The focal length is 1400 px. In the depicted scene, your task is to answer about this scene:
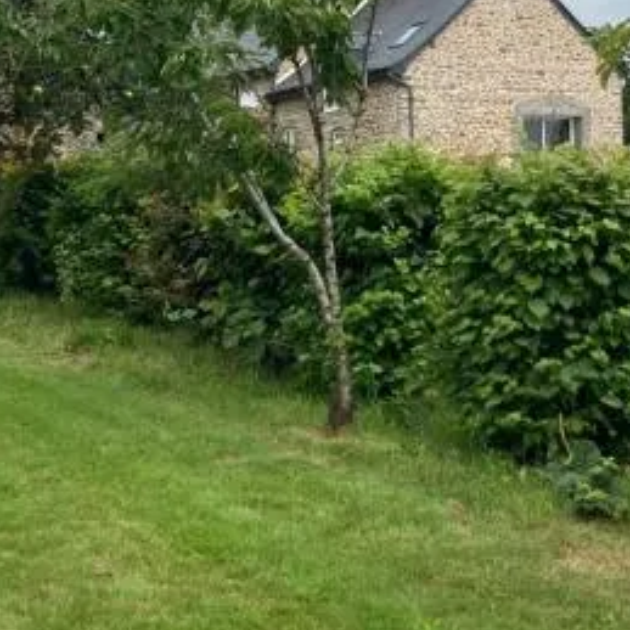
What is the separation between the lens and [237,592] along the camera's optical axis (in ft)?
17.0

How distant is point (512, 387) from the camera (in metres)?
7.08

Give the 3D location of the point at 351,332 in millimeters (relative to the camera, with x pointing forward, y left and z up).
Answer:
(8739, -224, -101)

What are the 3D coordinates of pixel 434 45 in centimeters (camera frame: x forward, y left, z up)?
(3185, -274, 620)

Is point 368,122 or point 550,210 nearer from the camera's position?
point 550,210

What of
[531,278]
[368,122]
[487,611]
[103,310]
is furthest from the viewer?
[368,122]

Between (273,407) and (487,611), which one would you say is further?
(273,407)

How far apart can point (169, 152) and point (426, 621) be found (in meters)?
3.95

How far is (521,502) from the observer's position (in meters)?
6.45

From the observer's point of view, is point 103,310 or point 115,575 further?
point 103,310

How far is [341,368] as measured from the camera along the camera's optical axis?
8103 millimetres

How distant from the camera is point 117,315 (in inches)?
489

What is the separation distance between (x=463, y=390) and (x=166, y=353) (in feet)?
11.8

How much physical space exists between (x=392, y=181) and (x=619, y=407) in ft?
7.72

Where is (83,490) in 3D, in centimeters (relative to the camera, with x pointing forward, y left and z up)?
(662, 108, -82)

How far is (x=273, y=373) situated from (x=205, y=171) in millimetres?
2119

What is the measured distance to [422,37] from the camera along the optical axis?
31.8m

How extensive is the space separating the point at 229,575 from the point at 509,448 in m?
2.40

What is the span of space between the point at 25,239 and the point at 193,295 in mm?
4626

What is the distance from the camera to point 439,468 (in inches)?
279

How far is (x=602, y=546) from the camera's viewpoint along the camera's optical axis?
589 cm

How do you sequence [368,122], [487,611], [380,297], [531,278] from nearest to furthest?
[487,611]
[531,278]
[380,297]
[368,122]

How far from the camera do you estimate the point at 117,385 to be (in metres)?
9.43
